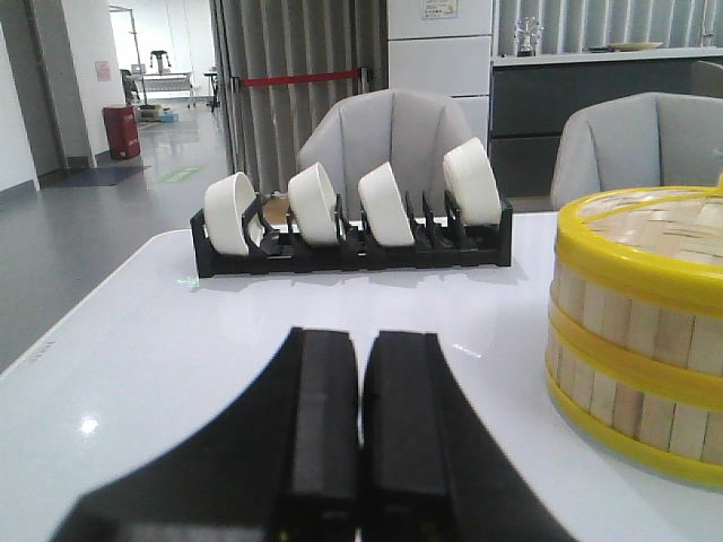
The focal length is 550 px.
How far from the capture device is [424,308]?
608 mm

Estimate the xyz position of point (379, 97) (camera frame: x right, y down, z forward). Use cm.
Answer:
(4.7, -42.1, 157.3)

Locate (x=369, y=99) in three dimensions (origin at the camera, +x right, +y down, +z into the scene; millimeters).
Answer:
(21, -413, 1569)

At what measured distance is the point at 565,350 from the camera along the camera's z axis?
0.41m

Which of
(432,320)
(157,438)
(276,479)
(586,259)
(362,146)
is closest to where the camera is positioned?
(276,479)

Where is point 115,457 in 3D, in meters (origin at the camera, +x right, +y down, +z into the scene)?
(-0.176, 0.151, 0.398)

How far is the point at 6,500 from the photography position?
36.1 centimetres

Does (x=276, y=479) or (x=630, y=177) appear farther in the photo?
(x=630, y=177)

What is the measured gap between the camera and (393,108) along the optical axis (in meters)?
1.58

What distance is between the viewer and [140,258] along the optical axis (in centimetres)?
80.0

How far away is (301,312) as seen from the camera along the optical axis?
2.014 ft

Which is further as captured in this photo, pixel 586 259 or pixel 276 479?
pixel 586 259

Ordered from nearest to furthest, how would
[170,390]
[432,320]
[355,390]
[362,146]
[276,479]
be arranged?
[276,479] < [355,390] < [170,390] < [432,320] < [362,146]

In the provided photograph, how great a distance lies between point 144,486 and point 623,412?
0.37 meters

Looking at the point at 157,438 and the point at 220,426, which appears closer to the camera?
the point at 220,426

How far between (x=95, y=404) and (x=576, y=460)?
1.231ft

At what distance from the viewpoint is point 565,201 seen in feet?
3.23

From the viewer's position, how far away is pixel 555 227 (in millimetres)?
856

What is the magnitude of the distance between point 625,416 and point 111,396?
40.1 cm

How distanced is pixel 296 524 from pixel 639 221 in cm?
37.1

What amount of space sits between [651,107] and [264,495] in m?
1.22

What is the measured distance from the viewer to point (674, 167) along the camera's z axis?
1.05 m

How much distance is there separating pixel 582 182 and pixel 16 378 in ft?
2.97
